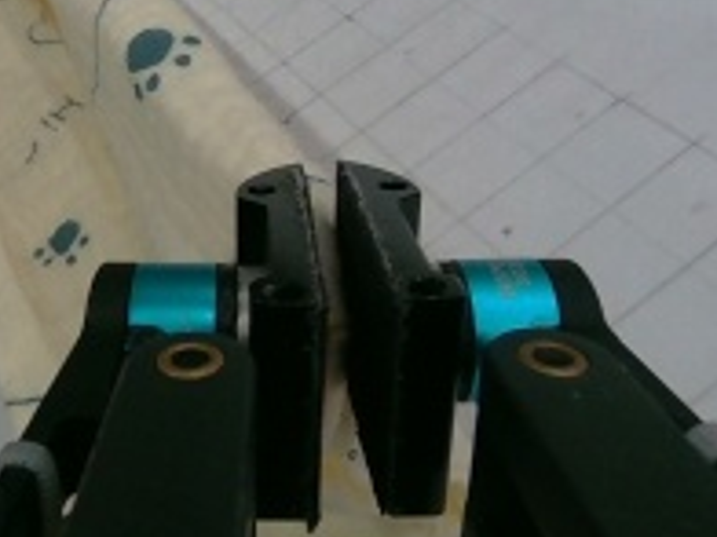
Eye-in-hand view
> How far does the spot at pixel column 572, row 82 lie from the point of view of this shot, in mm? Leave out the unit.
197
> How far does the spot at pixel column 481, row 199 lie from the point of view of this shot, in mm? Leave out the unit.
185
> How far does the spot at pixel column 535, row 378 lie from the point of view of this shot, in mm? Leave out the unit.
70
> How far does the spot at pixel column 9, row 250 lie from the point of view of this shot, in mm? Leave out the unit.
207
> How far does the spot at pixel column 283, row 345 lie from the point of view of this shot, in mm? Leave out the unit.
78
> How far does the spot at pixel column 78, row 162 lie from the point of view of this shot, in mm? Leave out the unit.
218
